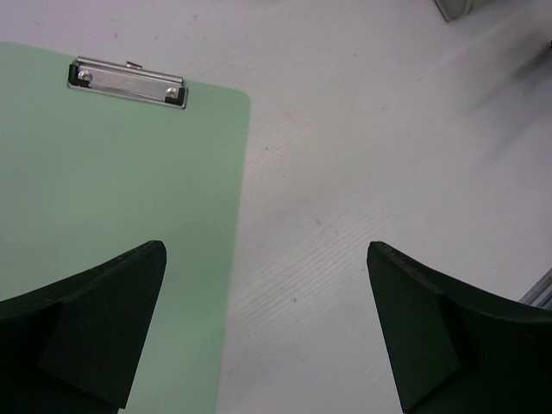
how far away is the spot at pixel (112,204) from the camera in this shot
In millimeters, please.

287

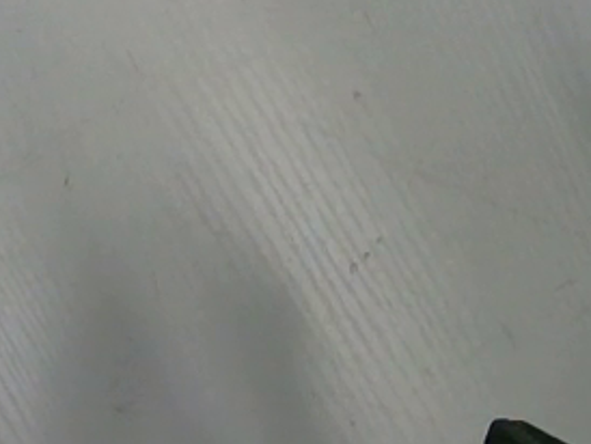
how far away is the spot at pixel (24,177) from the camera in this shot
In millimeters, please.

229

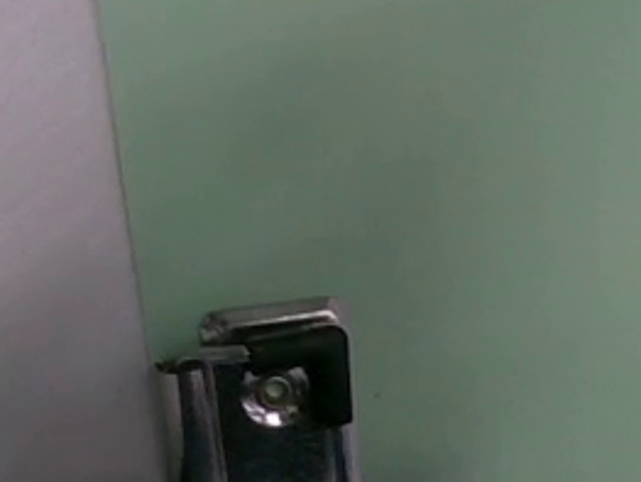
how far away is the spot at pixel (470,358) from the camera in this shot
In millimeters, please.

157

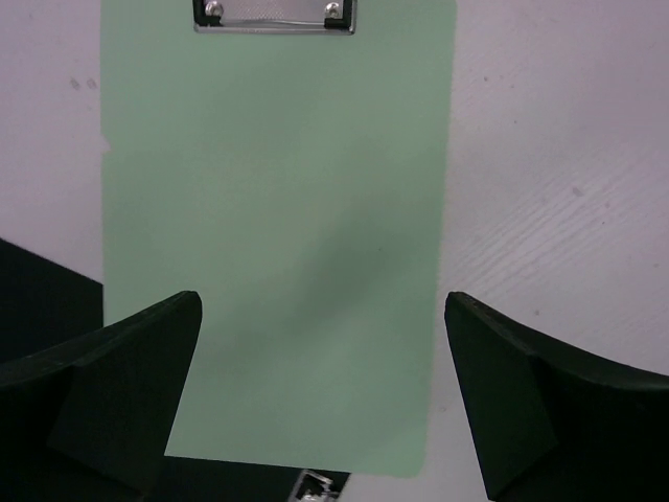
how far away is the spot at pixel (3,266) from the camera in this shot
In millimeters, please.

276

